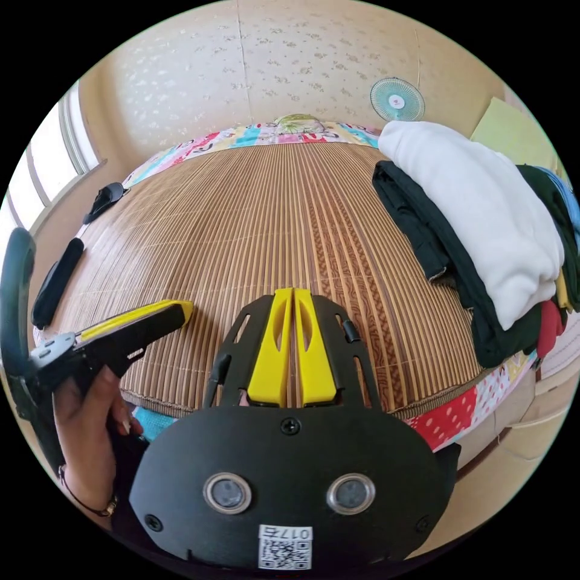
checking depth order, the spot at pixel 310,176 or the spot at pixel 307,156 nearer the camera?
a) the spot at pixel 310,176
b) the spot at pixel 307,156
a

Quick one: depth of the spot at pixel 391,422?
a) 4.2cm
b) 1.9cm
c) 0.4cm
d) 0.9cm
a

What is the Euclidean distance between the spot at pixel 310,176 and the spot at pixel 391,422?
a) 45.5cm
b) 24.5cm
a

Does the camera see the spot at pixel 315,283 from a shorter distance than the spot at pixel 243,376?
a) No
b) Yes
a

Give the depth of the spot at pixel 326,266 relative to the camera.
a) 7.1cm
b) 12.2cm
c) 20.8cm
c

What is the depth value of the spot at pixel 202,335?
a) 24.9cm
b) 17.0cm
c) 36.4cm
b

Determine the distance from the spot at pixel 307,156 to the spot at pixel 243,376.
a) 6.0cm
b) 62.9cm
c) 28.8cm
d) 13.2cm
b

